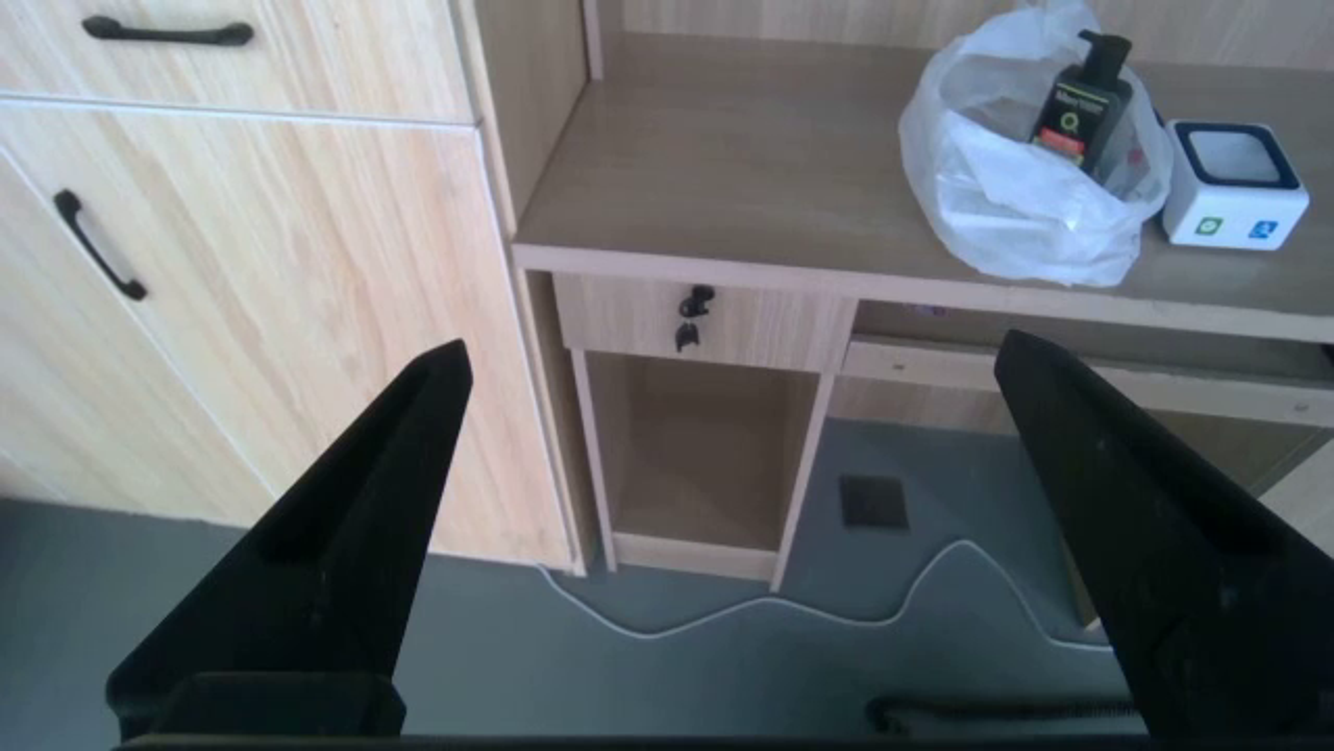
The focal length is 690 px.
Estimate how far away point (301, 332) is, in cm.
73.3
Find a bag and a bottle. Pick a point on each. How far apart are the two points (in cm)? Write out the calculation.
Bag: at (1030, 222), depth ≈ 54.8 cm
Bottle: at (1091, 94), depth ≈ 63.0 cm
Offset in the image plane ≈ 17.1 cm
Depth offset = 63.0 − 54.8 = 8.2 cm
Distance = √(offset in the image plane² + depth offset²) = √(17.1² + 8.2²) = 19.0 cm
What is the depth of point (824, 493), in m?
1.22
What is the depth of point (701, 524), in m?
1.06
